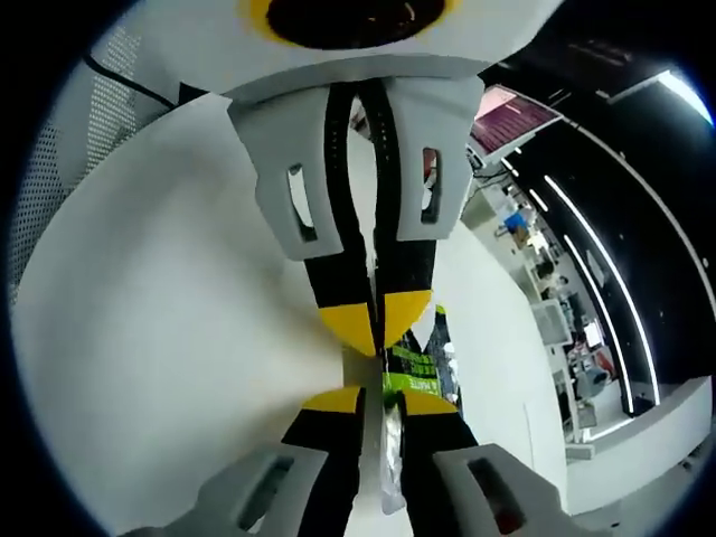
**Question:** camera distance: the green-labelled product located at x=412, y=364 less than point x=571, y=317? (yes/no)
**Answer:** Yes

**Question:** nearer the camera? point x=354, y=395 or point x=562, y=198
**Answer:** It looks like point x=354, y=395 is nearer.

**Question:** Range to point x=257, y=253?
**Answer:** The depth is 12.2 cm.

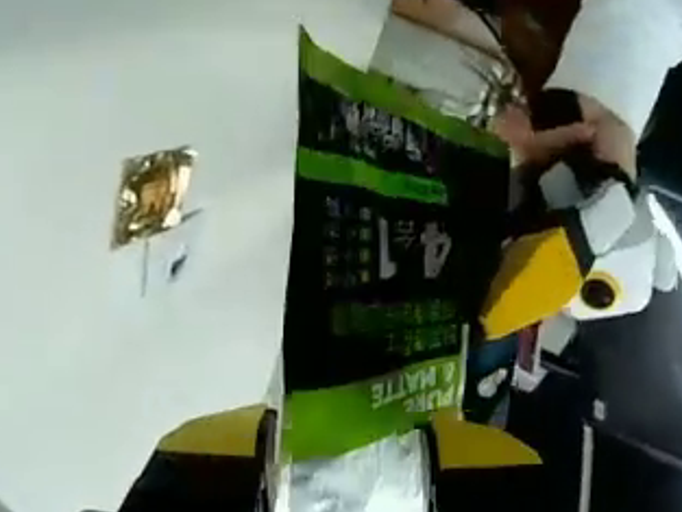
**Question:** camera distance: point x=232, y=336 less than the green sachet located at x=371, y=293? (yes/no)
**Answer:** No

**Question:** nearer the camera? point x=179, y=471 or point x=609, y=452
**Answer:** It looks like point x=179, y=471 is nearer.

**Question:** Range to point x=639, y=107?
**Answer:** The depth is 21.7 cm.

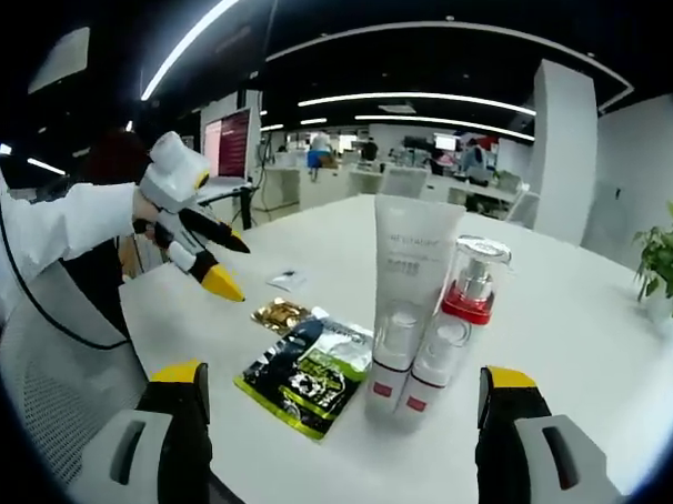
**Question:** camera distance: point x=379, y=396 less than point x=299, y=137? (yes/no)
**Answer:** Yes

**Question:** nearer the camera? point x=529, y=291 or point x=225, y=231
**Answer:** It looks like point x=225, y=231 is nearer.

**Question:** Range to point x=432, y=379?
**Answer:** The depth is 12.7 cm.

